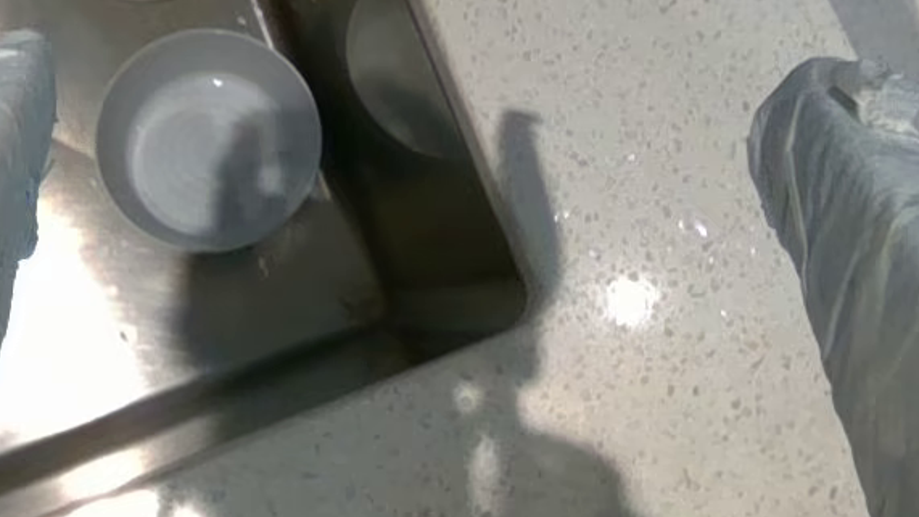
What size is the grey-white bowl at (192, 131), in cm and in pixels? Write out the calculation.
Actual size: about 13.4 cm
Opposite edges: (109, 90), (311, 191)
Apparent size = sqrt((311 - 109)^2 + (191 - 90)^2) = 226 px
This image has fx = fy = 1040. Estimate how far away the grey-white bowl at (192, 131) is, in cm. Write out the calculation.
Distance = focal length * actual size / apparent size = 1040 * 13.4 / 226 = 61.7 cm
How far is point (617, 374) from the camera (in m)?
0.373
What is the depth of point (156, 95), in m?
0.626
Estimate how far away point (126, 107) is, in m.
0.618
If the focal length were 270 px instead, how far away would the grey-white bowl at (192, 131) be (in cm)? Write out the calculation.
Distance = focal length * actual size / apparent size = 270 * 13.4 / 226 = 16.0 cm
